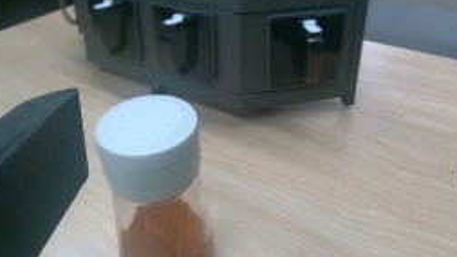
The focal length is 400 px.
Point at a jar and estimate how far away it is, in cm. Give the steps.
Position in the image: (145, 133)
Edges: (113, 201), (199, 189)
Size in pixels = √((199 − 113)² + (201 − 189)²) = 87 px
True size ≈ 5.5 cm
Distance from the camera = focal length × true size / size in pixels = 400 × 5.5 / 87 = 25.3 cm
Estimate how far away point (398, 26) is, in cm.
245.2
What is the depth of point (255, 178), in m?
0.406
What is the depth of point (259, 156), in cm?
43.5
